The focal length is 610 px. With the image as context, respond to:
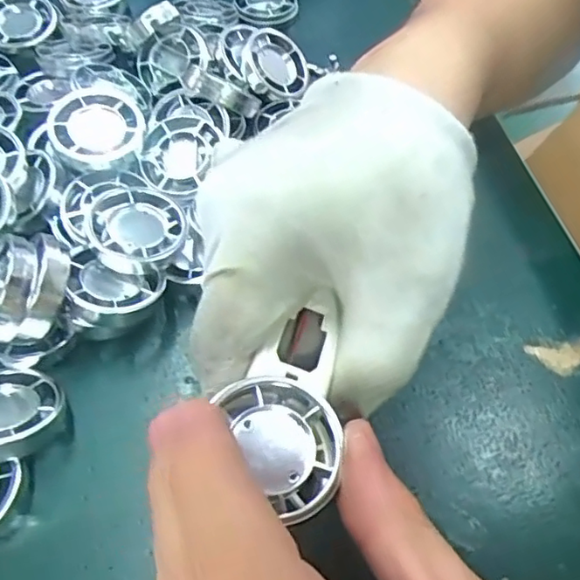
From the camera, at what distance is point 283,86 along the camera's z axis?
0.319 meters

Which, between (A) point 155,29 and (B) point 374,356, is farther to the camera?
(A) point 155,29

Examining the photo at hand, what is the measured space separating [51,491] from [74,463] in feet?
0.037

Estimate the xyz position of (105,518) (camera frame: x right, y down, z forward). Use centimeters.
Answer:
(-6.2, 7.7, 20.8)

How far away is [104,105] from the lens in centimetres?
27.1

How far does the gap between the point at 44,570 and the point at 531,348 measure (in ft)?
0.641

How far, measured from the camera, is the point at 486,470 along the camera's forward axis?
0.221 meters

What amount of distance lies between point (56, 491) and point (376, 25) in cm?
75.4

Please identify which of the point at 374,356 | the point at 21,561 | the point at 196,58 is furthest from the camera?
the point at 196,58

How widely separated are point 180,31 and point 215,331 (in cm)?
21.2

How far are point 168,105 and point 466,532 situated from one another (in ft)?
0.739

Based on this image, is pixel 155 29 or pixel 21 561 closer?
pixel 21 561

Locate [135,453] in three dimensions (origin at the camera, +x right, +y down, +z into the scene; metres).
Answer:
(-0.055, 0.058, 0.221)

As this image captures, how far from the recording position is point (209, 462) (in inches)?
4.61

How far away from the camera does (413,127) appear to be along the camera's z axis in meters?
0.185

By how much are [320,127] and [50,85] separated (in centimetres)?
20.0

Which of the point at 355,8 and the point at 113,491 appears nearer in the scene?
the point at 113,491

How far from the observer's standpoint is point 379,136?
0.605 feet

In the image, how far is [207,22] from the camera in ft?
1.134

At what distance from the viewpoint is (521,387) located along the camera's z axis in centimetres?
23.9

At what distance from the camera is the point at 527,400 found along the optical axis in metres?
0.236

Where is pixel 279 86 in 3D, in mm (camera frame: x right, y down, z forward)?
(-5, -106, 317)

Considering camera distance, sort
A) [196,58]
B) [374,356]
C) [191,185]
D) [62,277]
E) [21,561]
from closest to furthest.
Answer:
1. [374,356]
2. [21,561]
3. [62,277]
4. [191,185]
5. [196,58]
